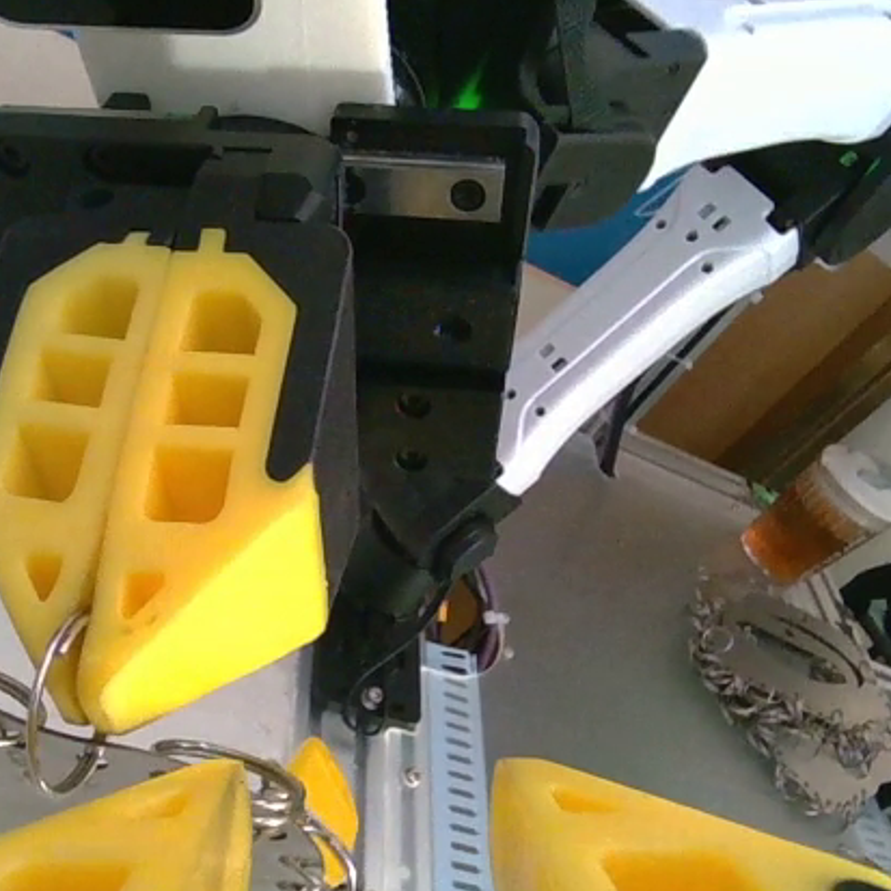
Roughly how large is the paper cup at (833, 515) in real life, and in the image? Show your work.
Actual size ≈ 14.7 cm
Edge pixels: (772, 577), (886, 462)
Size in the image = sqrt((886 - 772)^2 + (577 - 462)^2) = 162 px
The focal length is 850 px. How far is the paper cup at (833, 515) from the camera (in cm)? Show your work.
Depth = focal length * actual size / size in the image = 850 * 14.7 / 162 = 77.1 cm
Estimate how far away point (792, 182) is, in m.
0.400
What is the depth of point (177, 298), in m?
0.116
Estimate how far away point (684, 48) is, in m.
0.256
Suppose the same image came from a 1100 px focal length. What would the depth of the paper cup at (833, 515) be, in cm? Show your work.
Depth = focal length * actual size / size in the image = 1100 * 14.7 / 162 = 99.8 cm
